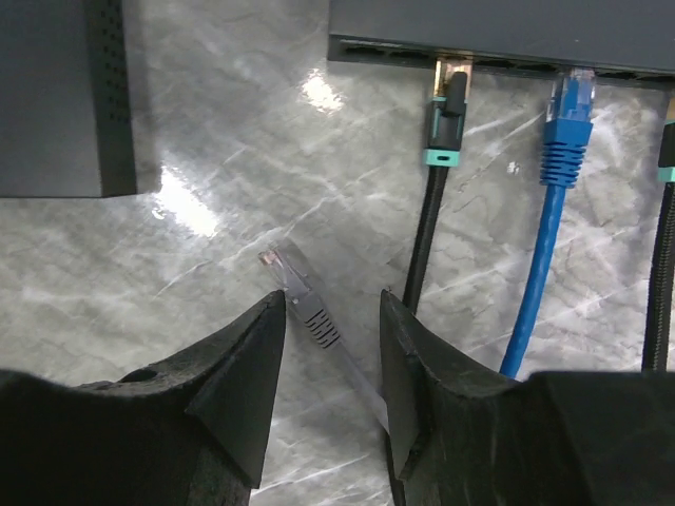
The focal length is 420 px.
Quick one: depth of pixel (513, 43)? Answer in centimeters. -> about 12.5 centimeters
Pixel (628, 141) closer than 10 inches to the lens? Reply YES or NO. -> YES
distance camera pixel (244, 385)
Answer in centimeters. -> about 9.2 centimeters
